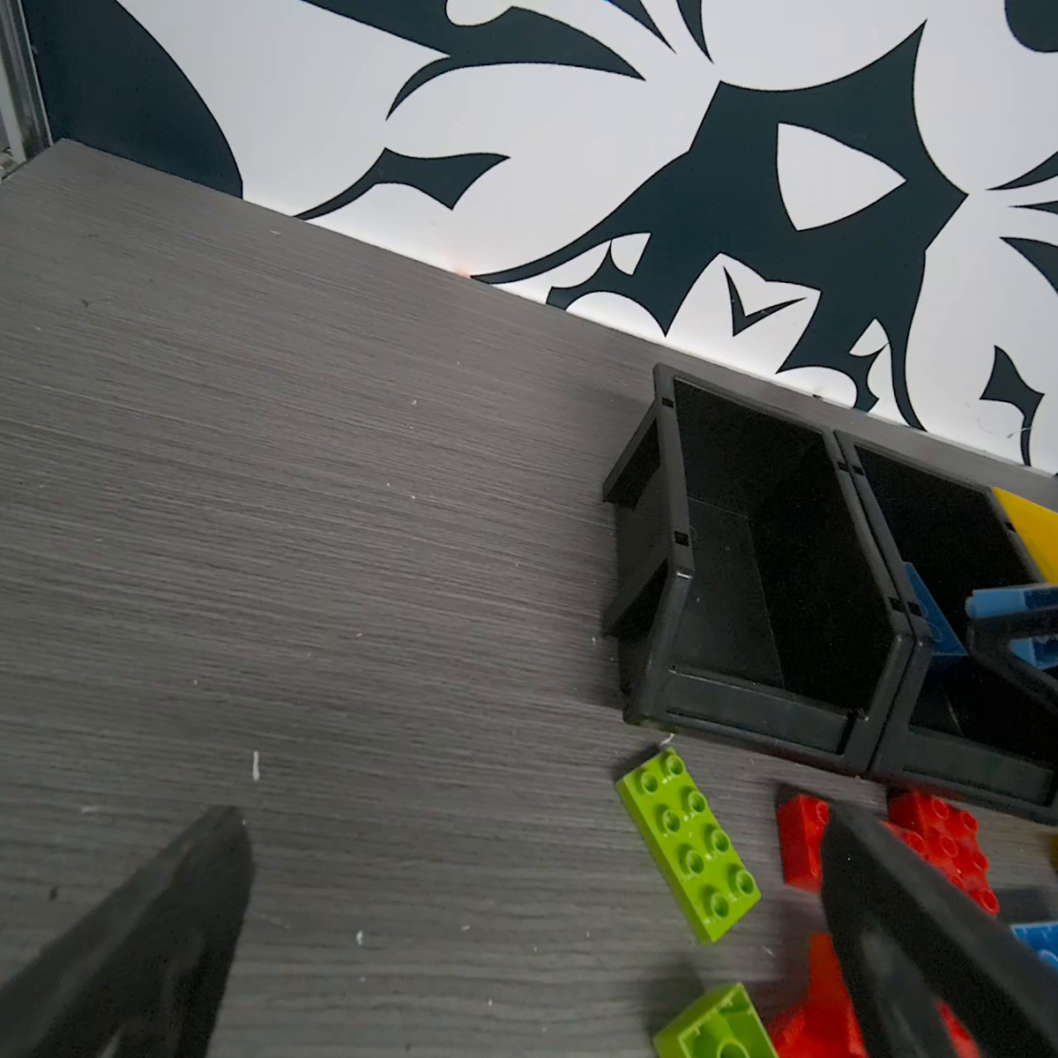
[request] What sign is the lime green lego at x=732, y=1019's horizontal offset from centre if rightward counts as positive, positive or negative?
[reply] Positive
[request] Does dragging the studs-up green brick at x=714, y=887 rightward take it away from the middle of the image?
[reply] Yes
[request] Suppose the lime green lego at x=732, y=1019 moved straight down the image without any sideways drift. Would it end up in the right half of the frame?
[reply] Yes
